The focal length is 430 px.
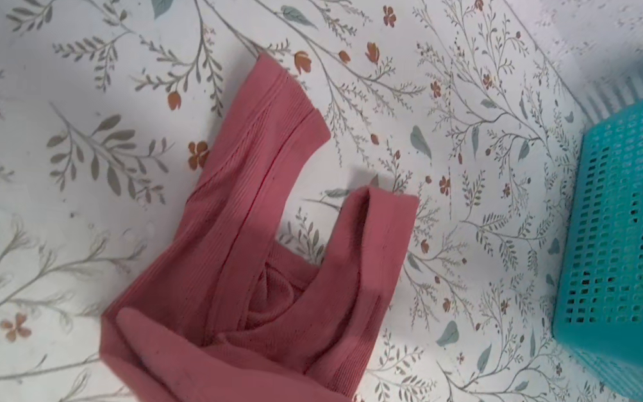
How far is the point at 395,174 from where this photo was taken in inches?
14.01

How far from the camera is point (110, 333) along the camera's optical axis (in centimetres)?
19.9

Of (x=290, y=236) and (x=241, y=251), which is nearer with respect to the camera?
(x=241, y=251)

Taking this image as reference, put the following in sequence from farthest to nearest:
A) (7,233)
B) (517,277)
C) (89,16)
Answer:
(517,277)
(89,16)
(7,233)

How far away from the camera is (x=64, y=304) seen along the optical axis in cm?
19.5

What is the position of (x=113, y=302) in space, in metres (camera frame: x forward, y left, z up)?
(0.208, 0.106, -0.049)

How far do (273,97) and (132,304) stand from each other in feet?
0.474

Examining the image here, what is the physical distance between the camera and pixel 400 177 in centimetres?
35.9

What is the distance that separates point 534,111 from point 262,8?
0.362m

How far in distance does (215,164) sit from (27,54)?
0.328ft

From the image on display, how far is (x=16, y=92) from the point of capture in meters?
0.199

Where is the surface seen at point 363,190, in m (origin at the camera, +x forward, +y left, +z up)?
(0.319, -0.029, 0.006)

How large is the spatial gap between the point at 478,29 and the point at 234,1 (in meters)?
0.282

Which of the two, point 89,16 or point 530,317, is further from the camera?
point 530,317

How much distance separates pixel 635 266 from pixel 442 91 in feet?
0.848

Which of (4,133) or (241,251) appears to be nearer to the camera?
(4,133)

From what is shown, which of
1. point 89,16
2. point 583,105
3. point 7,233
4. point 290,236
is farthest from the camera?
point 583,105

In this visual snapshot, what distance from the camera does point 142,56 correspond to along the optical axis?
24.0 centimetres

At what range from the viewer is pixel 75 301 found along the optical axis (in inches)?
7.82

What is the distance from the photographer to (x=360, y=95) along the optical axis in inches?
13.49

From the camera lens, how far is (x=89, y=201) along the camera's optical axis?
0.690ft

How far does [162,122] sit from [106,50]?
0.042m

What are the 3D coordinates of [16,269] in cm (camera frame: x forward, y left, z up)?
(18.6, 13.8, -2.9)
